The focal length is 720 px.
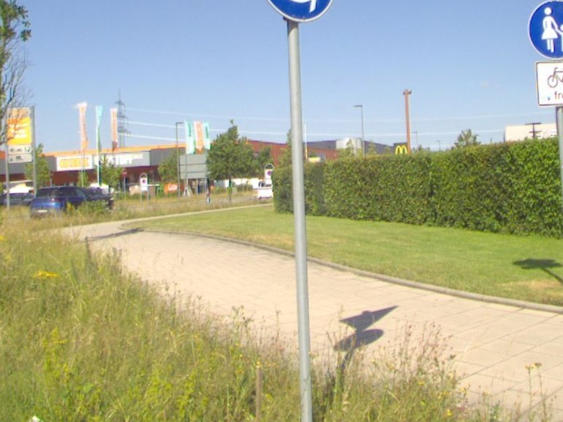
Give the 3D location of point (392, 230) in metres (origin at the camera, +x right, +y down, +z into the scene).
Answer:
(2.32, 0.38, 15.13)

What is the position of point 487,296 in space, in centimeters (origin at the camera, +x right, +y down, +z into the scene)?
(210, 83, 736)

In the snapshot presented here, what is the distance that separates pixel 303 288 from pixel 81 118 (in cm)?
6569

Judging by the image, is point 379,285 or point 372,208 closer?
point 379,285

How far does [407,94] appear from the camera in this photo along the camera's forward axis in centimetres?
4001

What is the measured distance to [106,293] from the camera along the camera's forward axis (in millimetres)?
7209

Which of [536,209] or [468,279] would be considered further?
[536,209]

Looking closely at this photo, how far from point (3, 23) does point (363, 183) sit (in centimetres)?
938

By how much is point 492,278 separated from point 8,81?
9.67 m

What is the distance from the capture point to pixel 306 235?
14.5 meters

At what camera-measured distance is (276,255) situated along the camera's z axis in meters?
11.8

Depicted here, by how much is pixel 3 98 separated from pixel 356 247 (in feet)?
23.2

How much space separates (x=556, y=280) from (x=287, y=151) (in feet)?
160

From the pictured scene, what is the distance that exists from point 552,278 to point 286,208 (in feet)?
54.4

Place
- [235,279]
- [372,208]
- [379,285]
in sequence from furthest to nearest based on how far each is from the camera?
[372,208] → [235,279] → [379,285]

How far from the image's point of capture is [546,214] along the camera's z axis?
39.8 ft

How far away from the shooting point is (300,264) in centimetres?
1054

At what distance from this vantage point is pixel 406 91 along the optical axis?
40.0m

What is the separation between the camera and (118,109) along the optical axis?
2965 inches

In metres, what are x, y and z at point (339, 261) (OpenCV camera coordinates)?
(0.85, 0.69, 10.53)

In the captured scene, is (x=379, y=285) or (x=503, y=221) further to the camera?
(x=503, y=221)

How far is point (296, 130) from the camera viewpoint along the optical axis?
184ft

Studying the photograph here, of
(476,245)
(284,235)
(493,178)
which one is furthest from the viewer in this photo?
(284,235)
